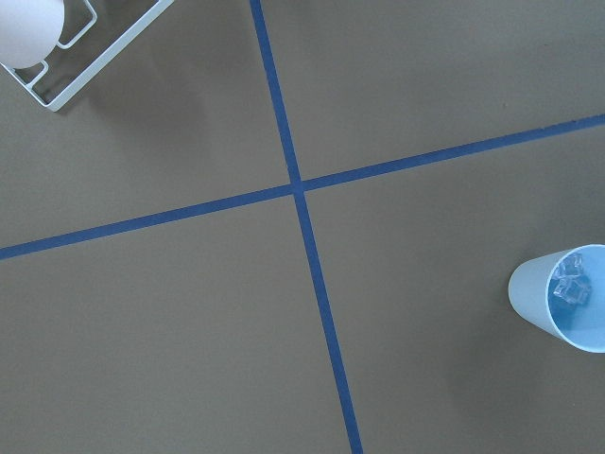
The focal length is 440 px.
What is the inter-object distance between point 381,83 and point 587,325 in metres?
0.27

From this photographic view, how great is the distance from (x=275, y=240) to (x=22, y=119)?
261 mm

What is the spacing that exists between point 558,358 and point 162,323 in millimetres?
357

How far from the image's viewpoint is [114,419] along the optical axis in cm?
39.1

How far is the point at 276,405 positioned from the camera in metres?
0.39

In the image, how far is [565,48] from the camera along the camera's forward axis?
41.1 cm

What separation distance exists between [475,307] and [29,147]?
1.420ft

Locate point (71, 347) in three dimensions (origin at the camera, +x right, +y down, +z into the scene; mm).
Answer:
(-208, 106, 394)

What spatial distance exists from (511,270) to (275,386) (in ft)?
0.78

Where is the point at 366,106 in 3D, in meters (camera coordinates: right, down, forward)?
(0.059, -0.114, 0.408)

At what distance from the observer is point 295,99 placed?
0.41 meters

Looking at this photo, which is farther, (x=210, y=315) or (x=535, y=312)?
(x=210, y=315)

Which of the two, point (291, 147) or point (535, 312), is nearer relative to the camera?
point (535, 312)

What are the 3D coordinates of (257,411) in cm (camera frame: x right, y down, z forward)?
(-4.0, 16.2, 39.1)

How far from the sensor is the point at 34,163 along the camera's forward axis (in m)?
0.40

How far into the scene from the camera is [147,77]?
0.41 meters

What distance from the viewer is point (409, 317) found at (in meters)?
0.40

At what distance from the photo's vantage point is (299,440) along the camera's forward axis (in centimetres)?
38.9

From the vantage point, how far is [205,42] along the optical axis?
0.41 meters

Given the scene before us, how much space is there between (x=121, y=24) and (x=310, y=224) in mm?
257

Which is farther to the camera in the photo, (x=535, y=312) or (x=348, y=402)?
(x=348, y=402)
